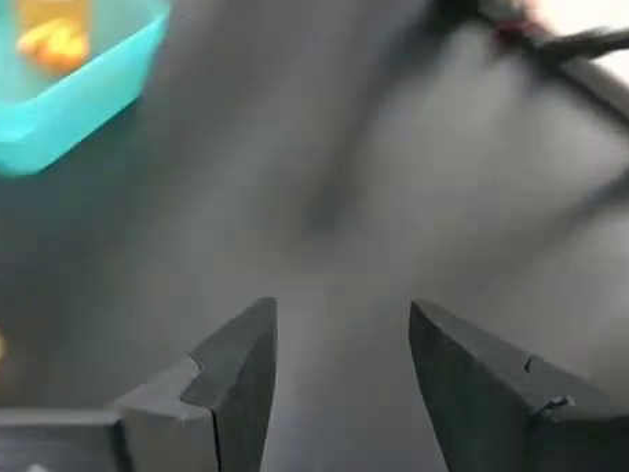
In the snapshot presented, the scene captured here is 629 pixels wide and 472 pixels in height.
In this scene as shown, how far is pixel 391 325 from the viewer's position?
0.320 metres

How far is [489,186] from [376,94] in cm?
14.3

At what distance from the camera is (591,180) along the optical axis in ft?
1.698

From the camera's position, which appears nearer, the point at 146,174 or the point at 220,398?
the point at 220,398

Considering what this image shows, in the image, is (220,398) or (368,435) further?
(368,435)

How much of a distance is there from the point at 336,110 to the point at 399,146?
0.067 meters

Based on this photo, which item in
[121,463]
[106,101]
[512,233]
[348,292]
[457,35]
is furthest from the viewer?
[457,35]

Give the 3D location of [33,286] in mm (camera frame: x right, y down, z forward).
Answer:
(-157, 28, 243)

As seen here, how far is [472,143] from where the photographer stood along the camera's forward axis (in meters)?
0.461

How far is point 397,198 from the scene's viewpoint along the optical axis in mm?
382

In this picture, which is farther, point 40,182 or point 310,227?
point 310,227

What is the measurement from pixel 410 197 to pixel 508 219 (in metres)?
0.109

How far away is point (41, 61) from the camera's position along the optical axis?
294 mm

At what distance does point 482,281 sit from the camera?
0.374m

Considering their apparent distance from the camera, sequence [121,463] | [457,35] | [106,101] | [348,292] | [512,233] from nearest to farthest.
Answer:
[121,463] → [106,101] → [348,292] → [512,233] → [457,35]

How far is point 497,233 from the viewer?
0.410 metres

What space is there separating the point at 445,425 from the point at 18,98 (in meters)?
0.328

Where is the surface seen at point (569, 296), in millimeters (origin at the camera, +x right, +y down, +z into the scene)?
(233, 55, 409)

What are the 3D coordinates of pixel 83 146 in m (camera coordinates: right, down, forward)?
(-0.154, -0.060, 0.293)

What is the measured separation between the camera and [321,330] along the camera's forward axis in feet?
0.974

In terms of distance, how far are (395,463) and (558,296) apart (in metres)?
0.229

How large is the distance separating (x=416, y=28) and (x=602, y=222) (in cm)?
30.2

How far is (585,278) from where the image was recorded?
0.430 meters
